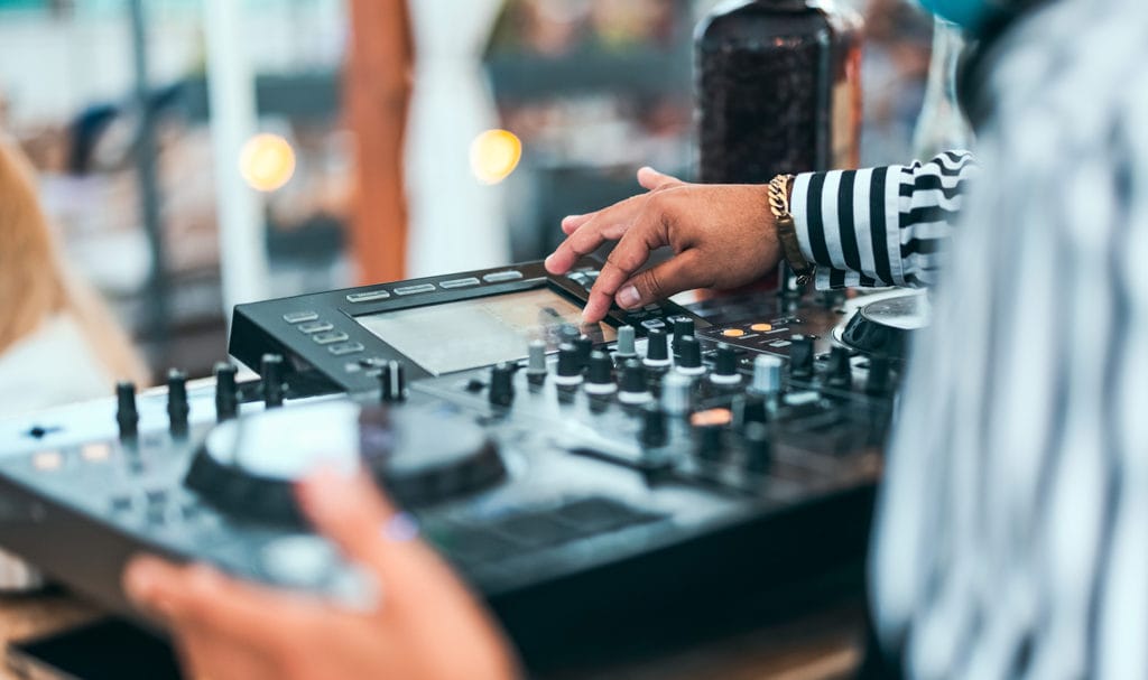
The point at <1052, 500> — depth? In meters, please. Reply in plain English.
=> Measured from the camera, the point at <1052, 500> is 0.837 meters away.
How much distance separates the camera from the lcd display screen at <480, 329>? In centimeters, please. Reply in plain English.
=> The range from the camera to the lcd display screen at <480, 329> is 122.5 centimeters.
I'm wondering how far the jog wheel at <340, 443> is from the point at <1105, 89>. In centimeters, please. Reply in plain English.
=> Going straight from the point at <1105, 89> to the jog wheel at <340, 443> covers 39.1 centimeters.
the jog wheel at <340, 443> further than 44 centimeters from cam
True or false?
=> True
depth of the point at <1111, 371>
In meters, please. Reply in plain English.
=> The point at <1111, 371> has a depth from the camera of 0.824 meters.
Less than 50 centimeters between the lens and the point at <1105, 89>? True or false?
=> False
